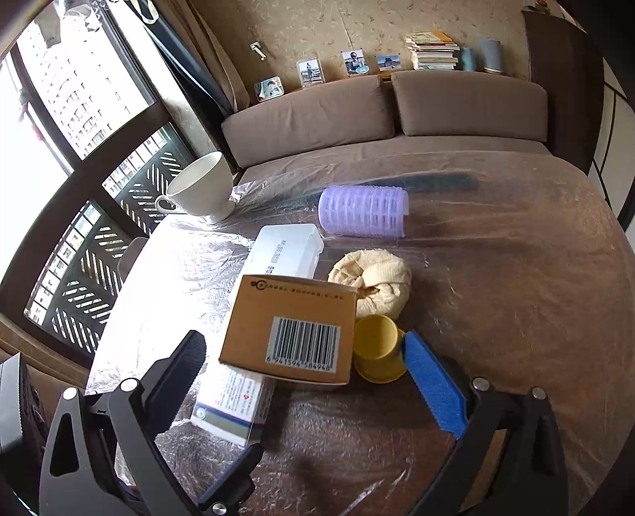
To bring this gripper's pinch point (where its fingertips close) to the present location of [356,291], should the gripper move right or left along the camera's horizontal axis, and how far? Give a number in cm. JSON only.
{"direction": "right", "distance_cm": 2.2}

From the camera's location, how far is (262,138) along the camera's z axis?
1217mm

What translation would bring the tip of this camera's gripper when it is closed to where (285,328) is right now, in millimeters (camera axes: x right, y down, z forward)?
(-9, -12, -31)

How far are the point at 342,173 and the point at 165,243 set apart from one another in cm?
26.4

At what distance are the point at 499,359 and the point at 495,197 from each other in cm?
15.2

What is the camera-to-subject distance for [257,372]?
0.09 m

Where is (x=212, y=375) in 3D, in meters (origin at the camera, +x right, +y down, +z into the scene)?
(-0.065, 0.074, 0.150)

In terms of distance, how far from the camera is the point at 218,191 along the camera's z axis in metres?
0.26

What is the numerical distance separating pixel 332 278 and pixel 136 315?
0.818 ft

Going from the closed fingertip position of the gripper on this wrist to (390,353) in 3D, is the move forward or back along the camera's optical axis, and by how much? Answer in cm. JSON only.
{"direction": "back", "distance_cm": 2.5}

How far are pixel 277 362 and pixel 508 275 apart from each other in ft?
0.55

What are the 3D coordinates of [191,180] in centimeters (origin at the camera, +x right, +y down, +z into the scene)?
(-14.9, -11.5, 27.9)

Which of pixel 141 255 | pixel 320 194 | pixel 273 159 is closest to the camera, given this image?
pixel 320 194

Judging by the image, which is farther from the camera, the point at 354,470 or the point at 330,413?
the point at 330,413

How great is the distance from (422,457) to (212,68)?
1.55m

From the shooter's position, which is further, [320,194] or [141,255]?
[141,255]

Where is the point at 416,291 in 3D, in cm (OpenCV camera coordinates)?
(7.6, 1.6, 15.6)

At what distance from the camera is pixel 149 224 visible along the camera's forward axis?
114.6 cm

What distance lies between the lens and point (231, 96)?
1.10m

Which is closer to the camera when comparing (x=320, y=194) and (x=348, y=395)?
(x=348, y=395)

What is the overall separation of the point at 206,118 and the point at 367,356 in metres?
1.50

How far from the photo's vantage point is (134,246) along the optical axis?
89.0 cm

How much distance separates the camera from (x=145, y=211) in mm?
1122

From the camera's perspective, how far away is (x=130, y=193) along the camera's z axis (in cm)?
102.2

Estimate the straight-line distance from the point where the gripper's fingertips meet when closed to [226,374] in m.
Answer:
0.07

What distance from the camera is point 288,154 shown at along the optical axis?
126.7cm

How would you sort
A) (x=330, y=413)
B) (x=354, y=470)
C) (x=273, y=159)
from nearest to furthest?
(x=354, y=470) → (x=330, y=413) → (x=273, y=159)
